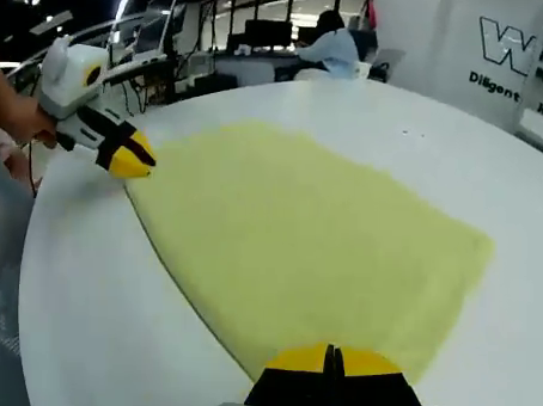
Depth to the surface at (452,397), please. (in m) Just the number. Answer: 0.08
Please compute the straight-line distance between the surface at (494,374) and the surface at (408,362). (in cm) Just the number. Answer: 6
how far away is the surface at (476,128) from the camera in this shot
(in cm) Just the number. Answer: 52
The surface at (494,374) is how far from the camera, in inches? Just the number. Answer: 3
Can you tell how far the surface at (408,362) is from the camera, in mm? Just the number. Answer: 101
